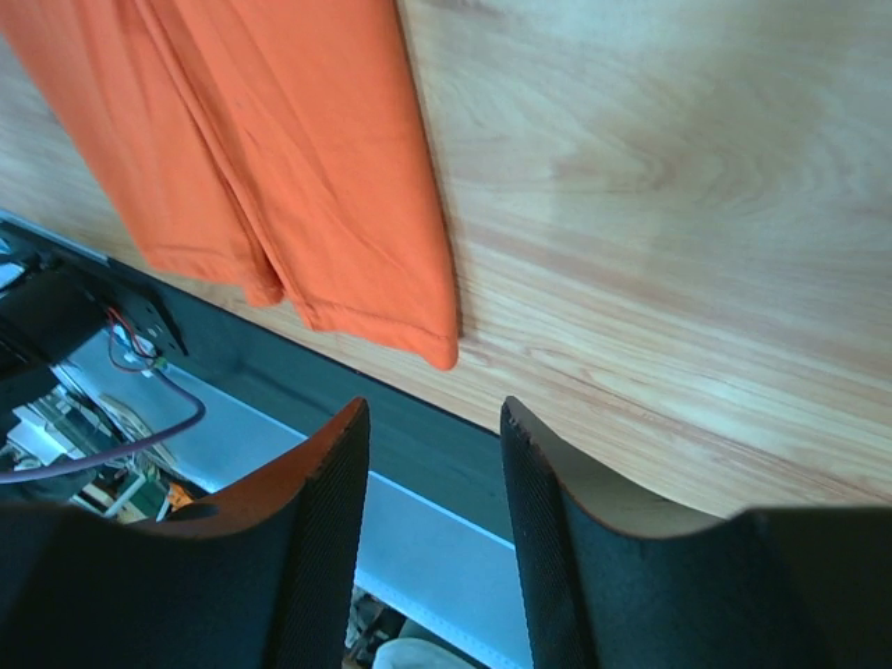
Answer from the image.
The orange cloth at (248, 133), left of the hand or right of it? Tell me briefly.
From what I can see, left.
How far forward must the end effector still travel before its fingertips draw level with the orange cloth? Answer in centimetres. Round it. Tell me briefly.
About 11cm.
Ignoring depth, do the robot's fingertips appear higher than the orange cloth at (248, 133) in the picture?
No.
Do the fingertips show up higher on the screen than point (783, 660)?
Yes.
